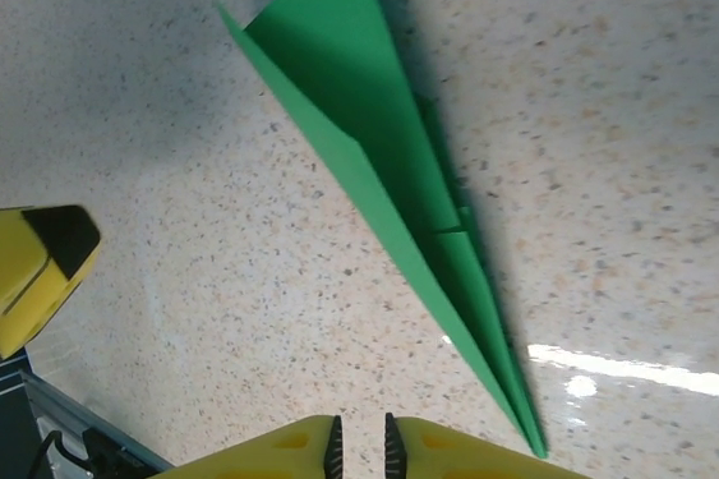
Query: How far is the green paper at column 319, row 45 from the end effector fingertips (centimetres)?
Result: 15 centimetres
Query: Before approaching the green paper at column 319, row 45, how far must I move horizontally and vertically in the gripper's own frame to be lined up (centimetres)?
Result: left by 2 centimetres, up by 6 centimetres
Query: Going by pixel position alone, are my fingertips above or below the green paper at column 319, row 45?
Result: below
